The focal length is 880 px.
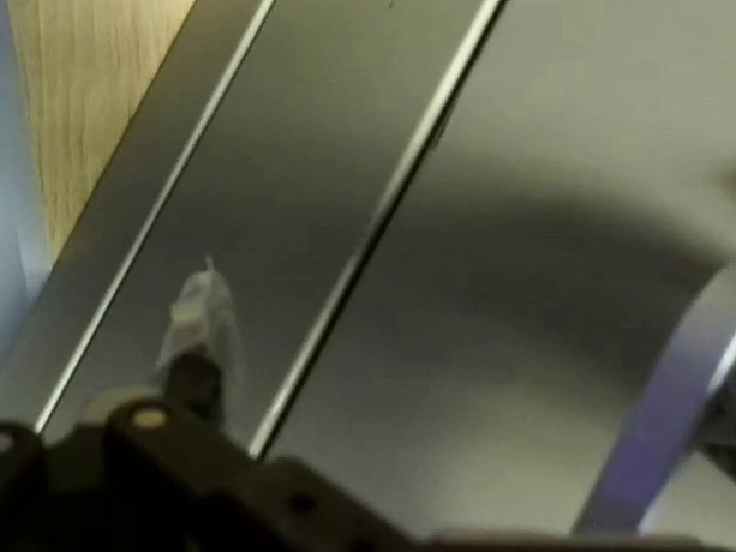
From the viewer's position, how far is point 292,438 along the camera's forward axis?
217 mm

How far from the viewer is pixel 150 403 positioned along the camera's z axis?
115mm

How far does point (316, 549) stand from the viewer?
0.085 metres

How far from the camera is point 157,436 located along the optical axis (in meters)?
0.109

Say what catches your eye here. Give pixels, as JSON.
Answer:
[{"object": "bottom panel", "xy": [312, 130]}, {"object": "metal handle", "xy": [666, 409]}]
